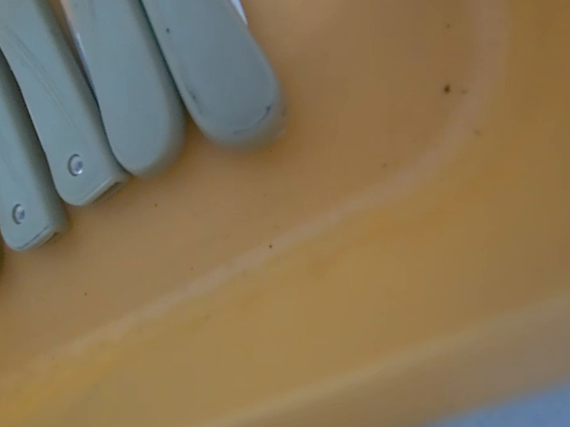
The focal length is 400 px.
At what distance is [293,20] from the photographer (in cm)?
10.2

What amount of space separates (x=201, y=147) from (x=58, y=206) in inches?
1.78

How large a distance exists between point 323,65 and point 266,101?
0.057ft

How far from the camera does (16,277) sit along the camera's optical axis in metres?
0.115

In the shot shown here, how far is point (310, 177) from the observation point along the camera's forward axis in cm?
10.4

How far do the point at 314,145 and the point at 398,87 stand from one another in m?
0.022

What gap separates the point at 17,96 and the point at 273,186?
0.267 ft

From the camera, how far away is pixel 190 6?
0.096m

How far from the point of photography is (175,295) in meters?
0.109

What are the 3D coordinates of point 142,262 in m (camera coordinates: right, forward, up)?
(-0.041, 0.110, -0.013)

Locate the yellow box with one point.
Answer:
(461, 263)

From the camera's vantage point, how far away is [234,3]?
10.3 cm

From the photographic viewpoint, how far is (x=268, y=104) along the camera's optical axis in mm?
96

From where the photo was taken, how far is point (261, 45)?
4.07 inches

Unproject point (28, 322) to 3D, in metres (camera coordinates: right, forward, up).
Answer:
(-0.081, 0.115, -0.033)
